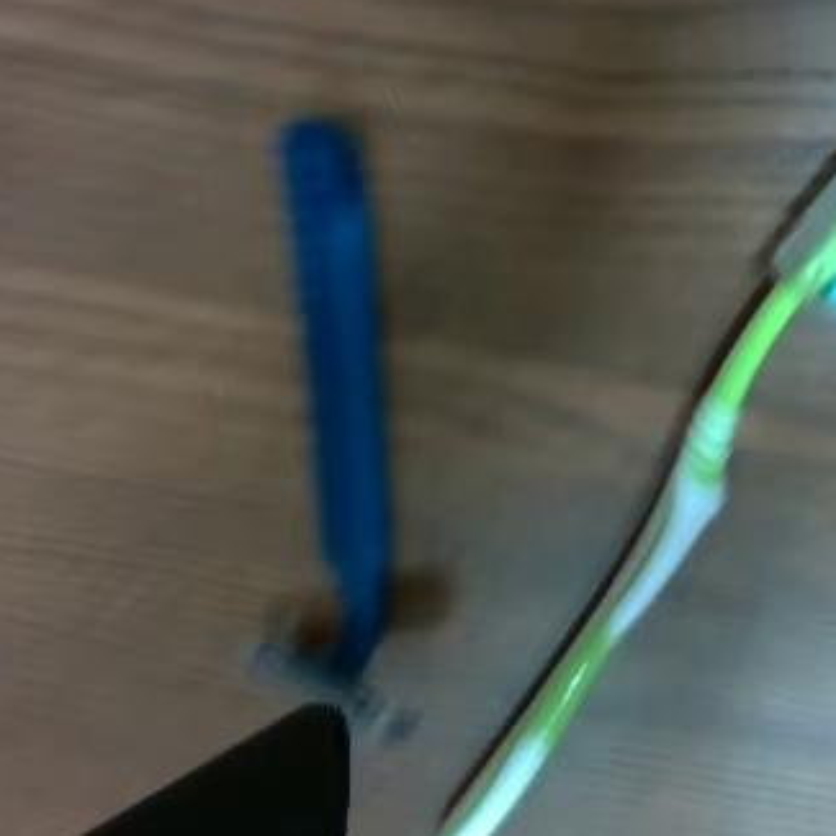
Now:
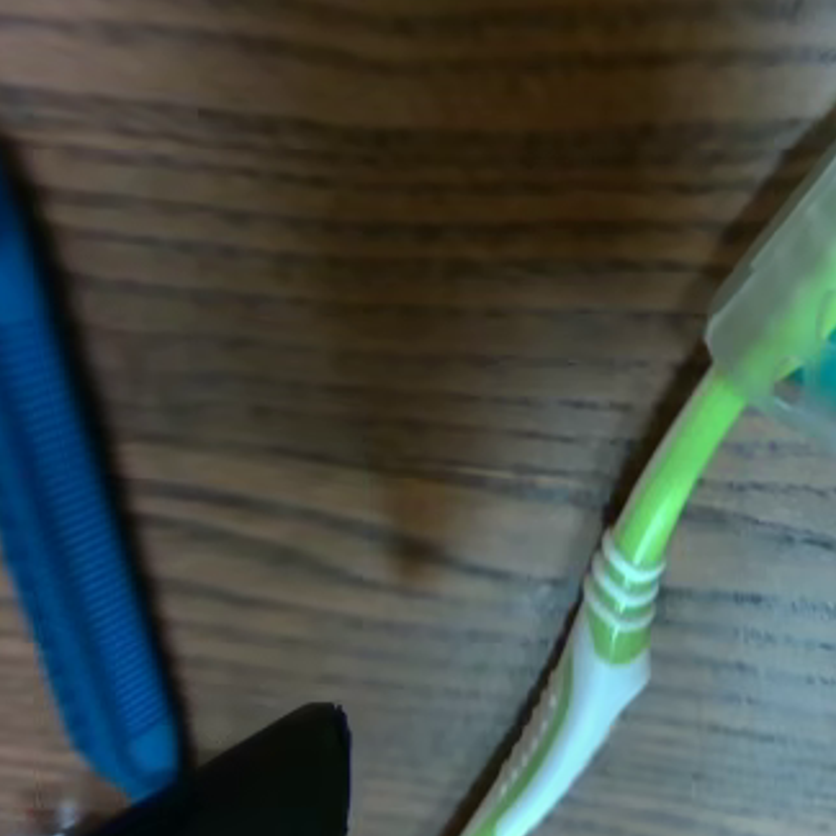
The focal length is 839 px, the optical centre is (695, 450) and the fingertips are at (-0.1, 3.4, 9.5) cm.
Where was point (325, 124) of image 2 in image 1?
[551, 135]
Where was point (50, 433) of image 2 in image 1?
[358, 324]
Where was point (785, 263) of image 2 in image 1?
[822, 216]
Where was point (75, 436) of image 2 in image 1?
[366, 330]
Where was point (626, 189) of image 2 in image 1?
[729, 179]
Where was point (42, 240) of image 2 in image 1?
[371, 202]
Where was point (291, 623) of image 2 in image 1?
[479, 472]
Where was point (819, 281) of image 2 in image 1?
out of view
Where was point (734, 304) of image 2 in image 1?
[792, 241]
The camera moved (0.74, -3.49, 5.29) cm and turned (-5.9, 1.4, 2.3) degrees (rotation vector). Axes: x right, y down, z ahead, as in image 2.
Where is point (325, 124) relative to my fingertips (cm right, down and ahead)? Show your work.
Same point in image 1: (551, 135)
Lens distortion: small
Without the rotation = (551, 135) rotated by (5.9, -1.4, -2.3) degrees = (508, 37)
Shift in x = 508 - 325 = 183 px
Pixels from centre = 508 - 695 = -187 px
Depth = (focal length * move right - pixels from centre * move ahead) / shift = (839 * 0.74 - (-187) * 5.29) / 183 = (620.86 - (-989.23)) / 183 = 1610.09 / 183 = 8.8 cm
Right of the camera = (x - centre x) * depth / focal length = (325 - 695) * 8.8 / 839 = -3.9 cm
Down from the camera = (y - centre y) * depth / focal length = (124 - 450) * 8.8 / 839 = -3.4 cm
Offset = (right, down, depth) - fingertips = (-3.9, -3.4, 8.8) - (-0.1, 3.4, 9.5) = (-3.8, -6.8, -0.7) cm
Would closing now pinch that exact spot? no
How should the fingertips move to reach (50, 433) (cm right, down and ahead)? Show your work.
Same point in image 1: (358, 324)
Lens distortion: small
Without the rotation = (358, 324) rotated by (5.9, -1.4, -2.3) degrees = (320, 247)
Shift in x = 320 - 50 = 270 px
Pixels from centre = 320 - 695 = -375 px
Depth = (focal length * move right - pixels from centre * move ahead) / shift = (839 * 0.74 - (-375) * 5.29) / 270 = (620.86 - (-1983.75)) / 270 = 2604.61 / 270 = 9.6 cm
Right of the camera = (x - centre x) * depth / focal length = (50 - 695) * 9.6 / 839 = -7.4 cm
Down from the camera = (y - centre y) * depth / focal length = (433 - 450) * 9.6 / 839 = -0.2 cm
Offset = (right, down, depth) - fingertips = (-7.4, -0.2, 9.6) - (-0.1, 3.4, 9.5) = (-7.3, -3.6, 0.1) cm
Would closing now pinch that exact spot? no
